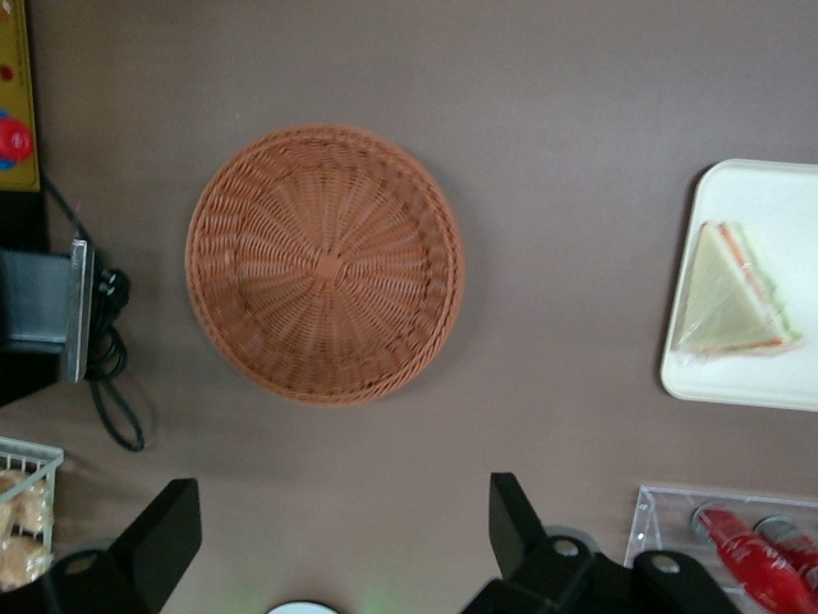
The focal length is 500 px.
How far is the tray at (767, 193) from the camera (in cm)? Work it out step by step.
True size: about 27.3 cm
Edge pixels: (737, 403), (756, 160)
Size in the image = sqrt((756 - 737)^2 + (403 - 160)^2) = 244 px
Depth = focal length * true size / size in the image = 500 * 27.3 / 244 = 55.9 cm
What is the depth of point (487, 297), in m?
0.57
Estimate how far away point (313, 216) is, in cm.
54.5
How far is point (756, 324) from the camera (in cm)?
55.8
